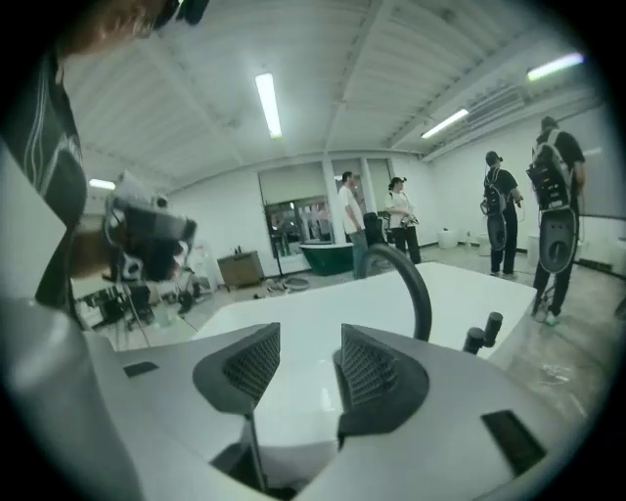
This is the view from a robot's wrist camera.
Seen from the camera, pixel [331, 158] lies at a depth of 10.2 ft.
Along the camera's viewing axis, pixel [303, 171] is 10.5 ft out.
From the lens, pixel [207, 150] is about 6.9 ft away.
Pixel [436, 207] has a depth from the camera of 10.9 ft.
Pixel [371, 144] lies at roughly 9.5 ft from the camera.
